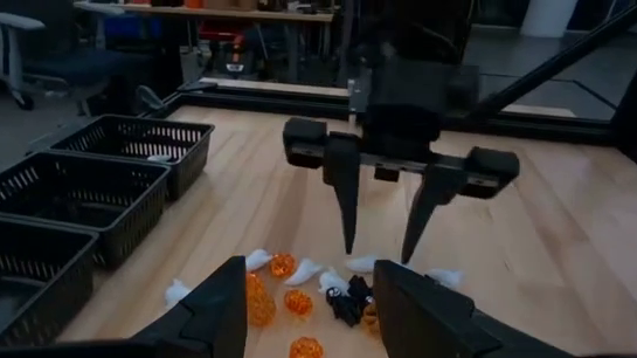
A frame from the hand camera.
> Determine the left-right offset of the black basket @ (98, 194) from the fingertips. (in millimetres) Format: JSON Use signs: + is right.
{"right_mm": -223}
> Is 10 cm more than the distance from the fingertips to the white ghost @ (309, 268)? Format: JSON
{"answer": false}
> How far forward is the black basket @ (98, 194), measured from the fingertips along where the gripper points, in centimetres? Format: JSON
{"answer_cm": 29.2}
